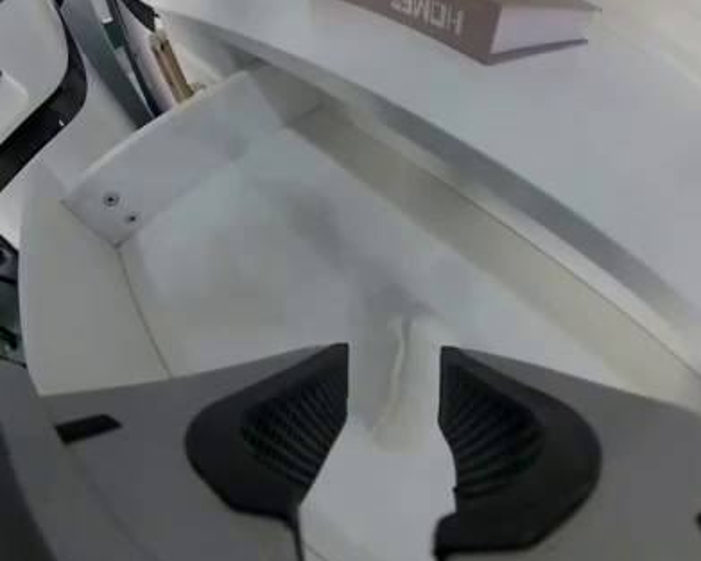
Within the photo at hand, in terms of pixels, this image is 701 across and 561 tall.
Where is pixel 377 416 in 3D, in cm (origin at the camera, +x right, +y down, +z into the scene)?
(1.8, 10.7, 20.9)

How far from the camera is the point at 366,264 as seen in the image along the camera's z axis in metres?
0.242

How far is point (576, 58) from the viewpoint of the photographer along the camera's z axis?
0.394 ft

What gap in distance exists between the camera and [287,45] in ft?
0.468

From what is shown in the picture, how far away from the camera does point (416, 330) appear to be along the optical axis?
8.70 inches

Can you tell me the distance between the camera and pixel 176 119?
21.7cm

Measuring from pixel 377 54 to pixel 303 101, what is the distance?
196mm

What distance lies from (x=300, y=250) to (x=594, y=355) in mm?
288

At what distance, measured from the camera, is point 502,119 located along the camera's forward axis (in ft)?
0.339

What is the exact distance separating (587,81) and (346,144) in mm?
246

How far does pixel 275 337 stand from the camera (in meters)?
0.237

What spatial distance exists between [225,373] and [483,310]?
0.655 feet

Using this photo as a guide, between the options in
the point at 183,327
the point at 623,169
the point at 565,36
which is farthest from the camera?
the point at 183,327

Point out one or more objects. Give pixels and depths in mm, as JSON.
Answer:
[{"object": "drawer floor", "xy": [239, 235], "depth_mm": 268}]

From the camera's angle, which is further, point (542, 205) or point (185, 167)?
point (185, 167)

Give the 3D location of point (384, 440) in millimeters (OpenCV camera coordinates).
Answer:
(23, 125, 204)

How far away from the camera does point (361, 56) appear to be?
129 mm

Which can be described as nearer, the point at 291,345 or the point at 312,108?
the point at 291,345
